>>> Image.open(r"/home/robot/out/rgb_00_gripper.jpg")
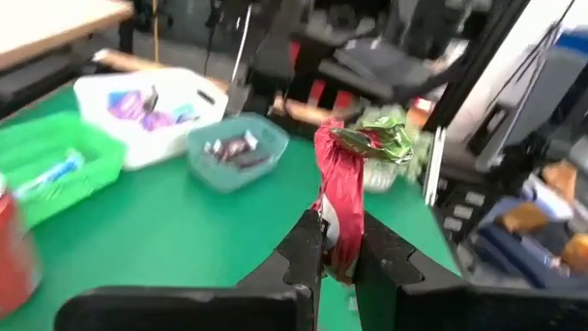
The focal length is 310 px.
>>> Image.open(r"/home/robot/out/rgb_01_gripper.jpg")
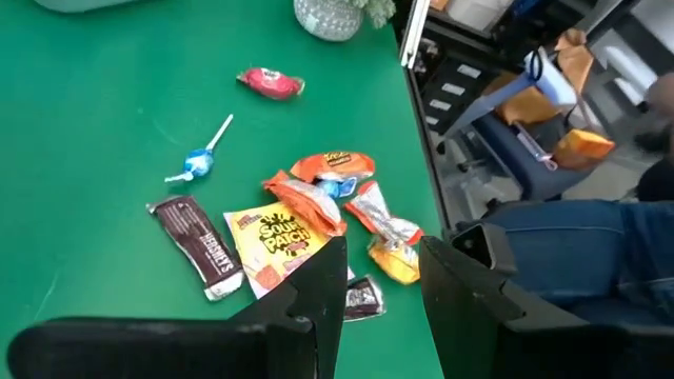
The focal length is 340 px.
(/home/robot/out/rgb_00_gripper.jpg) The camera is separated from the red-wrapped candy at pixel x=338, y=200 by 9.2 cm.
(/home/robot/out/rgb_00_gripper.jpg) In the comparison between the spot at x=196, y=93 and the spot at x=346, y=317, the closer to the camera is the spot at x=346, y=317.
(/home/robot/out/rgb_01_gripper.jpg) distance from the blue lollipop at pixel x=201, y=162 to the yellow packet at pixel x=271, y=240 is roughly 8.1 cm
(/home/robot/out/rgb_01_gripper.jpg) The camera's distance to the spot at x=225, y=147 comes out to 29.6 cm.
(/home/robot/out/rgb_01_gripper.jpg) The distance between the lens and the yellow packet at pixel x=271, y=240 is 25.2 cm.
